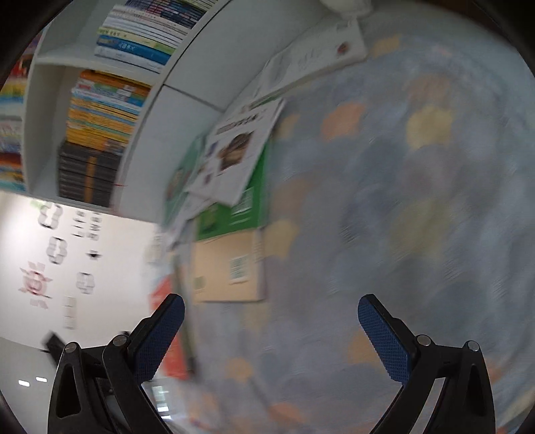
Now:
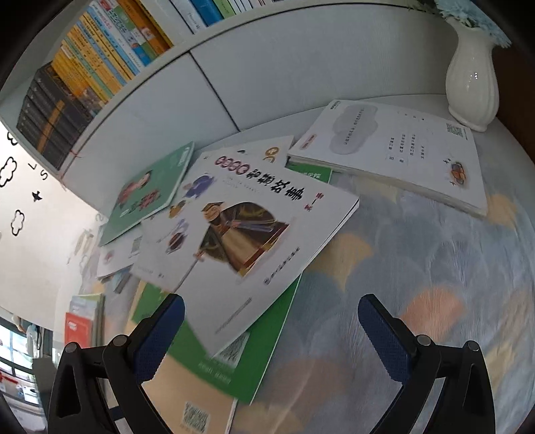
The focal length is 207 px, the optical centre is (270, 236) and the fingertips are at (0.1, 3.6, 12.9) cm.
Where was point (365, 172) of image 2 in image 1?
[288, 86]
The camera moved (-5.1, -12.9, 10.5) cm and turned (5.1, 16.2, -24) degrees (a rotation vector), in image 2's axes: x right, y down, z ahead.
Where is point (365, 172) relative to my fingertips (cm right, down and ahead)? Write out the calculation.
Same point in image 1: (288, 86)
Lens distortion: too large to triangulate
Estimated depth ≈ 17.5 cm
Right of the camera ≈ 9.0 cm
Down from the camera ≈ -6.0 cm
Offset = (right, down, depth) - fingertips = (9.0, -6.0, 17.5) - (0.1, 3.6, 12.9) = (8.9, -9.6, 4.6) cm
Would the fingertips close on that exact spot? no
